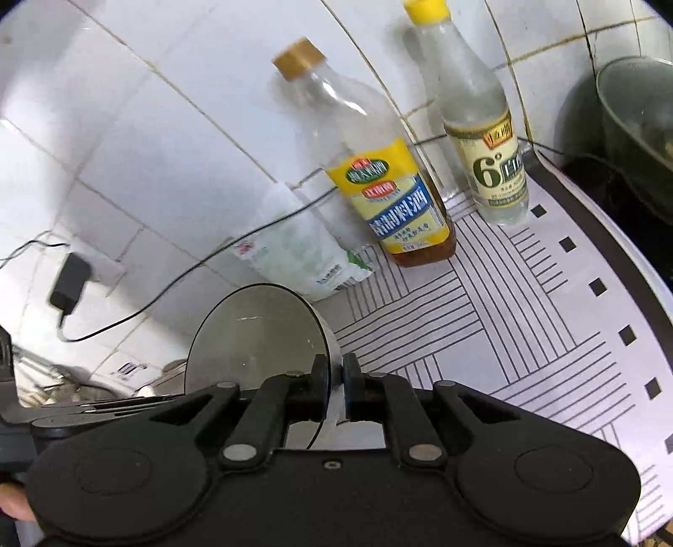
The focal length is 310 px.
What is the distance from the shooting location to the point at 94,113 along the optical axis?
205mm

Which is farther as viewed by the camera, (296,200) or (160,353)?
(160,353)

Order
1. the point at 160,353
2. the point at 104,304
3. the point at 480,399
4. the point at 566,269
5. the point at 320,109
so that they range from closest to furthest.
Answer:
the point at 480,399
the point at 320,109
the point at 566,269
the point at 104,304
the point at 160,353

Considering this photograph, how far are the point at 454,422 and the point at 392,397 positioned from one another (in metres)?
0.020

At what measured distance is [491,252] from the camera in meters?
0.304

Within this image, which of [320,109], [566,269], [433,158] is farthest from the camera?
[433,158]

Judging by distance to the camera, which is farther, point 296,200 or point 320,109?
point 296,200

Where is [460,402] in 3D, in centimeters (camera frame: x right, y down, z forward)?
(3.6, 3.1, 7.8)

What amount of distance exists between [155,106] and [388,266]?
0.317 metres

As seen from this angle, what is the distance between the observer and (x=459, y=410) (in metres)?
0.073

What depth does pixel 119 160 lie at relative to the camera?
0.253m

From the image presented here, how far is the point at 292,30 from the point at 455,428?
30.1cm

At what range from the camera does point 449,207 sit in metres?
0.364

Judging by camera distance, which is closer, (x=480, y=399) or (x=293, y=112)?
(x=480, y=399)

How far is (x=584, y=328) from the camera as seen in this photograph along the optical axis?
212mm

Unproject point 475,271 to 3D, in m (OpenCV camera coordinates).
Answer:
(0.151, -0.021, 0.306)

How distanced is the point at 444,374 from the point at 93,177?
425mm

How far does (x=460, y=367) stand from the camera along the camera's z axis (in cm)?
27.1

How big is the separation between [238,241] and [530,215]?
337mm

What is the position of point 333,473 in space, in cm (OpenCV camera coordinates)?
(0.0, 3.5, 5.3)

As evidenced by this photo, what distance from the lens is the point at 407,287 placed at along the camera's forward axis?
1.140ft

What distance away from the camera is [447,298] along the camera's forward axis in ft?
1.024

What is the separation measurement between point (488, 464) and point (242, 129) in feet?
1.035
